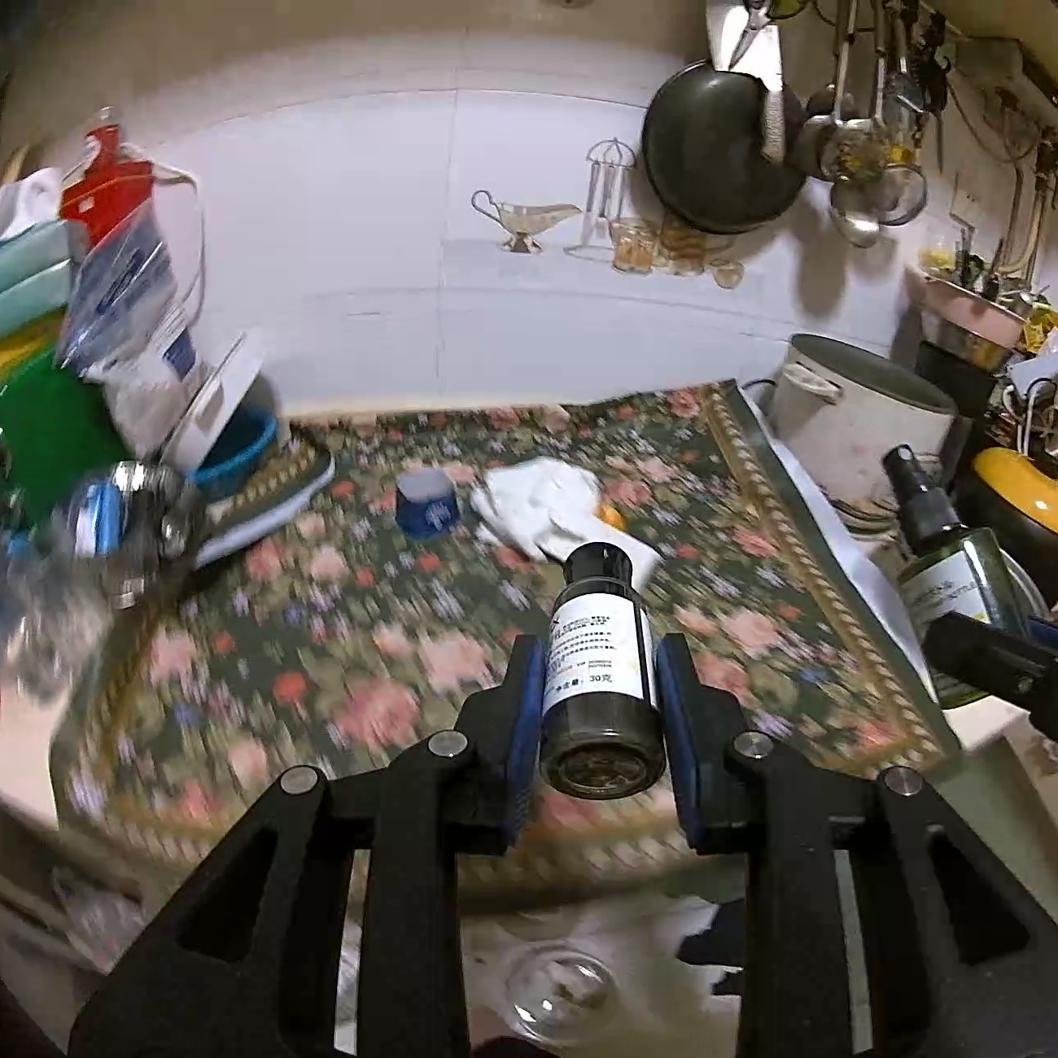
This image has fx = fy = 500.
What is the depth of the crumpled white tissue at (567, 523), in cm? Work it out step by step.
Real span ≈ 9.0 cm
Edge pixels: (555, 562), (585, 470)
Span in pixels = sqrt((585 - 555)^2 + (562 - 470)^2) = 97 px
Depth = focal length * real span / span in pixels = 500 * 9.0 / 97 = 46.4 cm
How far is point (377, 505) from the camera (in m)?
0.503
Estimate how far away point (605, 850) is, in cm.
26.1
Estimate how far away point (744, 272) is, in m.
0.604
